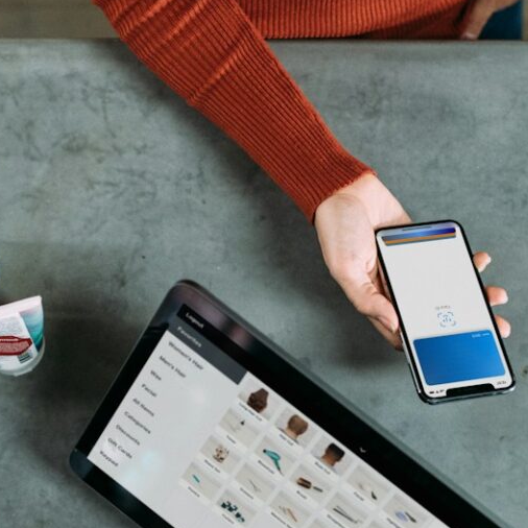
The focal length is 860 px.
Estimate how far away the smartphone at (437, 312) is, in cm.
75.1
